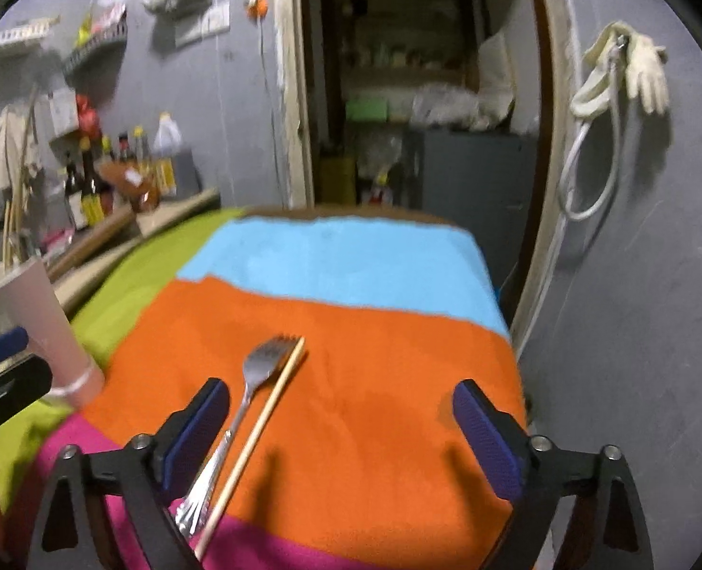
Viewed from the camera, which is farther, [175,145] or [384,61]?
[384,61]

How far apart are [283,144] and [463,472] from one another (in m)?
0.73

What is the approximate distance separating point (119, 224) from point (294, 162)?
0.44 m

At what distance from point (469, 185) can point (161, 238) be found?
3.257 feet

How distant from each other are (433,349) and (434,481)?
0.338 ft

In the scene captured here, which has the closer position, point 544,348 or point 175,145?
point 175,145

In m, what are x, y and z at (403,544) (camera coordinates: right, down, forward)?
(0.027, 0.125, 0.099)

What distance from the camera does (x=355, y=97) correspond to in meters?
1.62

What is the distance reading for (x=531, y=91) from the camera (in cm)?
84.0

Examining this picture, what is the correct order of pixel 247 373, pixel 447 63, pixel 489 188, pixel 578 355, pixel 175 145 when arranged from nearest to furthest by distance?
pixel 247 373 < pixel 175 145 < pixel 578 355 < pixel 489 188 < pixel 447 63

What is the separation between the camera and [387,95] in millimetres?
1601

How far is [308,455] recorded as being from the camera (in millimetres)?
146

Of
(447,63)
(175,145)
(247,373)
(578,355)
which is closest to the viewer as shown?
(247,373)

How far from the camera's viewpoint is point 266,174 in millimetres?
701

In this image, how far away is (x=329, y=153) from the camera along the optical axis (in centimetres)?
164.8

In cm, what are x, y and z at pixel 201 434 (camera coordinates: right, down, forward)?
(-4.8, 4.8, 7.7)

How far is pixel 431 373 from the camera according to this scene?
195 mm

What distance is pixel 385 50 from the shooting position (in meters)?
1.42

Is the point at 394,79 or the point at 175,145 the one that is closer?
the point at 175,145

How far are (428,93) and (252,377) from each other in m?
1.23

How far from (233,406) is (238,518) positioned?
3.09 inches

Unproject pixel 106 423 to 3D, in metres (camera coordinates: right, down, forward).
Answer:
(-0.186, 0.104, 0.146)

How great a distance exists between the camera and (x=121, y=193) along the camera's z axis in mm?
566
